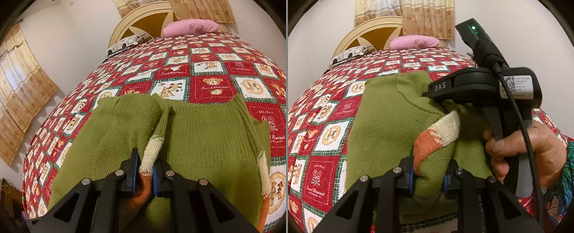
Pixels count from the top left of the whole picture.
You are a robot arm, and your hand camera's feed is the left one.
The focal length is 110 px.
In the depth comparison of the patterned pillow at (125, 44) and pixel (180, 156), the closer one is pixel (180, 156).
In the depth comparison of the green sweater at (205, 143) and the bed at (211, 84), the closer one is the green sweater.
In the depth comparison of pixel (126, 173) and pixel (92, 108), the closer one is pixel (126, 173).
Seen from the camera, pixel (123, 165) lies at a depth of 86 millimetres.
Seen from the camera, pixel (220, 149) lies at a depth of 91 millimetres.
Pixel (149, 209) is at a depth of 80 millimetres.
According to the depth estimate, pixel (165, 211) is 75 millimetres from the camera.
